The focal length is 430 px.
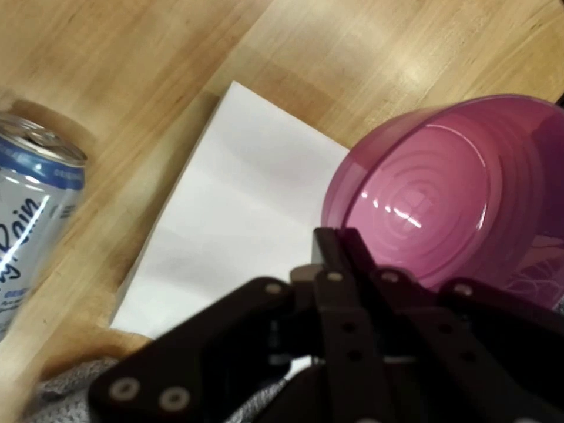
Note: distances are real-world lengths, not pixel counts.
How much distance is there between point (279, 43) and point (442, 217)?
0.155m

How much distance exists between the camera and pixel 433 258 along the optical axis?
0.220m

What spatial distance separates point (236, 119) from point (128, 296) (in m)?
0.124

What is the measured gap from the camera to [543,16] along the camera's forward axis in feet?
1.142

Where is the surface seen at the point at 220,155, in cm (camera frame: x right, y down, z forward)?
(-3.7, -3.3, 25.7)

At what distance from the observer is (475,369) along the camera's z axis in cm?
8.4

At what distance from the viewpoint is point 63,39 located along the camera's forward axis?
0.241 metres

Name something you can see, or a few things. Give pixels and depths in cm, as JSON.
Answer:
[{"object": "desk", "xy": [137, 70], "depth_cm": 25.9}]

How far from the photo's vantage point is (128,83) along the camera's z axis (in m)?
0.259

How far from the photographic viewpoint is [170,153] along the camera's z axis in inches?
11.01

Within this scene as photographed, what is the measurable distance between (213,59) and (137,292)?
15.3cm

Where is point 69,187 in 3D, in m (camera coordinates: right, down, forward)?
(-0.109, -0.012, 0.216)

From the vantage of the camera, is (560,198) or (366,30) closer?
(560,198)

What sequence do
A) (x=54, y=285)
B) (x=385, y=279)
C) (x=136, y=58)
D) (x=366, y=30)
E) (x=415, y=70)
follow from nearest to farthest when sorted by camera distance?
(x=385, y=279)
(x=136, y=58)
(x=54, y=285)
(x=366, y=30)
(x=415, y=70)

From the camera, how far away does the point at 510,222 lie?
0.695 feet

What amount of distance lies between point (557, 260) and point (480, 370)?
0.141 m

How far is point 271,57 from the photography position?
284 mm

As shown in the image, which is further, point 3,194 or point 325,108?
point 325,108
